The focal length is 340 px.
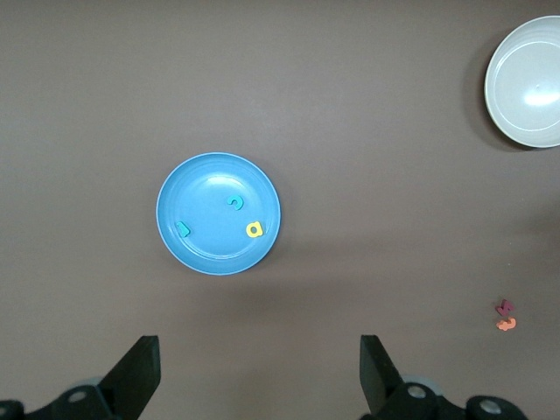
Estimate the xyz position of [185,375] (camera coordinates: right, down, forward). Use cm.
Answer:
(-17.3, 28.9, 60.1)

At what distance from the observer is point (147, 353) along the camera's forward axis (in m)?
0.14

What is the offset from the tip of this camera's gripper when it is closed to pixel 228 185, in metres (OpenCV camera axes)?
(-0.078, -0.108, 0.392)

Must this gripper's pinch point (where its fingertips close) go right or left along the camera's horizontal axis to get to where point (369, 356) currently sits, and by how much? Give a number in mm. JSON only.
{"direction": "right", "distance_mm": 44}

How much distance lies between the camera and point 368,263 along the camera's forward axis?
1.901 ft

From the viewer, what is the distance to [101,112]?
54.3 centimetres

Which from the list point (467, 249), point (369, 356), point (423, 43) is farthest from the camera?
point (467, 249)

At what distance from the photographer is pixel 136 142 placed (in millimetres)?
549

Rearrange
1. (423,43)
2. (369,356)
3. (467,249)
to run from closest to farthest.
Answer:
(369,356) < (423,43) < (467,249)

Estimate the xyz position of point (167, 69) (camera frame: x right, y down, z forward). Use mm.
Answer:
(-183, -229, 536)

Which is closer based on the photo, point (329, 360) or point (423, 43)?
point (423, 43)

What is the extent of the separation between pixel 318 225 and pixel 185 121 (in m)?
0.28

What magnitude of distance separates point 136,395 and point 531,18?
712 mm

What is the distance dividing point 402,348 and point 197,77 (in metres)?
0.58

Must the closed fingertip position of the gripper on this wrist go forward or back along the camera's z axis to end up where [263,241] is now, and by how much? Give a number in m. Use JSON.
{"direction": "forward", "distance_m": 0.395}

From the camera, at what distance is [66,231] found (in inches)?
22.30

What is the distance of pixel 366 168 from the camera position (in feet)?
1.83

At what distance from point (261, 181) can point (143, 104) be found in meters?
0.23

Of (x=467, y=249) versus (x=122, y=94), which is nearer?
(x=122, y=94)

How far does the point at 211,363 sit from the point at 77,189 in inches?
14.78

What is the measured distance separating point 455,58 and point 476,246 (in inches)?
12.31

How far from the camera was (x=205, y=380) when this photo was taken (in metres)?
0.60

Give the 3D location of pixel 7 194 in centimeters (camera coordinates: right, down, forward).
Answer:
(-45.7, -3.2, 55.8)

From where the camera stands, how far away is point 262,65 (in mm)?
537

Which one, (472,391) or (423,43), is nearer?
(423,43)

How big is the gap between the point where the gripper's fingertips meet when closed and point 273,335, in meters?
0.46

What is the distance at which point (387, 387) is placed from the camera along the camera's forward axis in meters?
0.11
